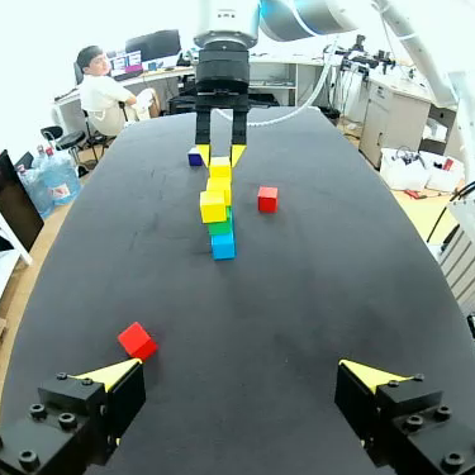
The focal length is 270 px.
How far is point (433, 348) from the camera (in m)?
0.27
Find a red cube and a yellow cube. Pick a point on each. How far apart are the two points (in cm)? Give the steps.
Red cube: pixel (134, 337), depth ≈ 27.8 cm
Yellow cube: pixel (210, 200), depth ≈ 32.6 cm
Gap across the image ≈ 18.2 cm
Depth gap = 32.6 - 27.8 = 4.8 cm
Distance = √(gap across the image² + depth gap²) = √(18.2² + 4.8²) = 18.8 cm
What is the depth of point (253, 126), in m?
0.70
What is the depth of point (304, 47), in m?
2.06
